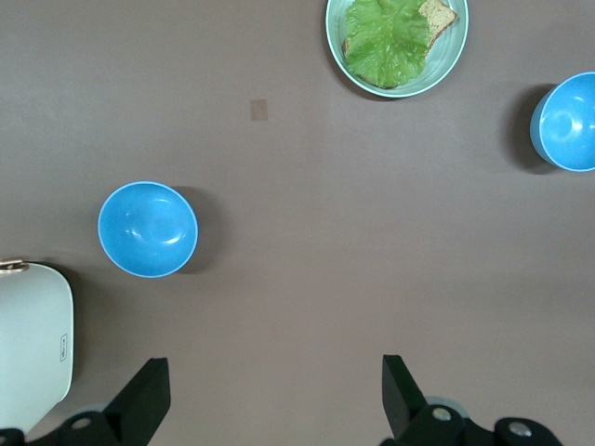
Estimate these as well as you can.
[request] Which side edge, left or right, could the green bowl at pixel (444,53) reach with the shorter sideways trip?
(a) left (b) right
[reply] (b)
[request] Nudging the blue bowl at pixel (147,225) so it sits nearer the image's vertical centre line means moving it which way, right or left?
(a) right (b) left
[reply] (a)
